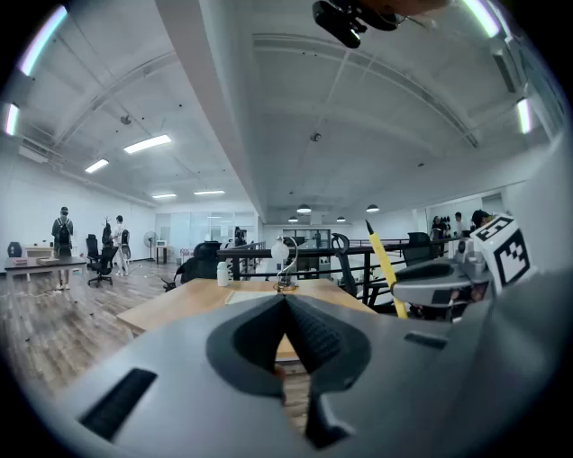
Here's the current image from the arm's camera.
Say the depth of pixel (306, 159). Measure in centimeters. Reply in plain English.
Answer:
Pixel (306, 159) appears at a camera distance of 363.8 centimeters.
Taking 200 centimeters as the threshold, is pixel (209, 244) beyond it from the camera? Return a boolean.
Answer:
false
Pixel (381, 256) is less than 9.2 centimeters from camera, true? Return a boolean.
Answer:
false
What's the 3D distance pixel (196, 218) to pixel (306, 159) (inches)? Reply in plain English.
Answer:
Measured in 3D, the distance from pixel (196, 218) to pixel (306, 159) is 187.5 inches.
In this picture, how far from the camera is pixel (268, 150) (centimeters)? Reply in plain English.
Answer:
The range from the camera to pixel (268, 150) is 323.1 centimeters.
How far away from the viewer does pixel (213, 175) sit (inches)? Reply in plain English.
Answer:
Relative to the camera, pixel (213, 175) sits at a depth of 176.3 inches.
